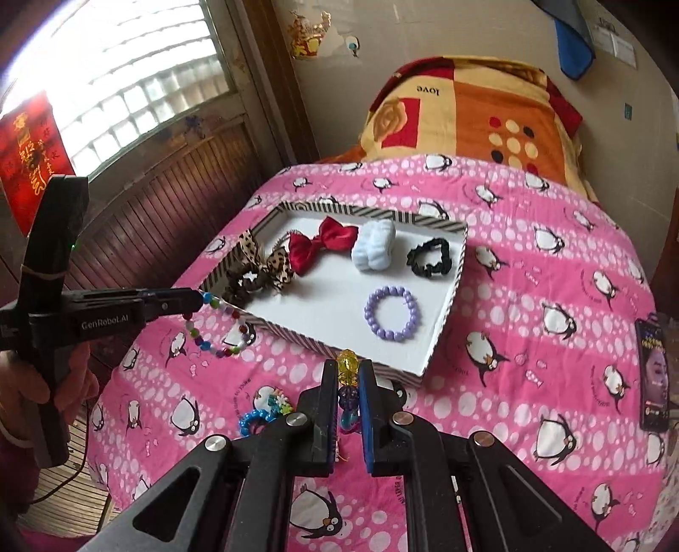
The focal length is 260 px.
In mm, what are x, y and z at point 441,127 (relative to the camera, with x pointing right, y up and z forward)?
(212, 368, 435)

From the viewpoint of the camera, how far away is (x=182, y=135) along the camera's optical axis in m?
0.437

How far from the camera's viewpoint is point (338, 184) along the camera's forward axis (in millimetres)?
496

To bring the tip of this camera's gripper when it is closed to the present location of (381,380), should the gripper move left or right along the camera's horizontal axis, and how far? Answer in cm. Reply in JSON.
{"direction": "right", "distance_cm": 3.8}

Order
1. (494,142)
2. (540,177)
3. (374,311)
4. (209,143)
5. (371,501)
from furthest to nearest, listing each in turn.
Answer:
(209,143) → (494,142) → (540,177) → (374,311) → (371,501)

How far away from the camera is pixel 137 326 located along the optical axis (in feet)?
0.409

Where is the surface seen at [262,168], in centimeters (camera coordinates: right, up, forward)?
(-24.8, 41.0, 71.1)

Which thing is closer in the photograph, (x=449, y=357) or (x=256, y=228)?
(x=449, y=357)

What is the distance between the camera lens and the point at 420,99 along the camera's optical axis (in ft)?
1.480

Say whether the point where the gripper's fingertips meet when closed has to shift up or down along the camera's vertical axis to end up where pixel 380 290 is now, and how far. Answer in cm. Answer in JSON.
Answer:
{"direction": "up", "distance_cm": 4.9}

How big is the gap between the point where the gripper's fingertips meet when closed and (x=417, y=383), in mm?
117

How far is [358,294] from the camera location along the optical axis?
0.323m

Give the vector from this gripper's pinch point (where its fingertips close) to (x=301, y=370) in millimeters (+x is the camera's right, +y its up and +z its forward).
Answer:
(-45, -38, 146)

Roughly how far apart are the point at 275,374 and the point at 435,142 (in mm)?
514

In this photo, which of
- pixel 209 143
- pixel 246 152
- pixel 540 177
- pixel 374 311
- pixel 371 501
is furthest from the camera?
pixel 246 152

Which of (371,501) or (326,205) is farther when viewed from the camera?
(326,205)

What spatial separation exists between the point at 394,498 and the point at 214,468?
0.636 ft

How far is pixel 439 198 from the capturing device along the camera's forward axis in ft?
1.274

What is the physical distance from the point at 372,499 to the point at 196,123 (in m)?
0.765

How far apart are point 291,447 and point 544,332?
11.72 inches

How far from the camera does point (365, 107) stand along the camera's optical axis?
636 mm

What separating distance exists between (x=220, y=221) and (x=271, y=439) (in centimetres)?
71.5

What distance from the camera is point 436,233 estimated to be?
34.9cm

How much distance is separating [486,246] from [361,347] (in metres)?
0.230

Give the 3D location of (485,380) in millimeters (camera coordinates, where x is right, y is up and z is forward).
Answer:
(141, -78, 222)

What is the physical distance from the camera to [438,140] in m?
0.439

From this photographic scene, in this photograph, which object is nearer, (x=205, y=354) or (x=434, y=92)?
(x=205, y=354)
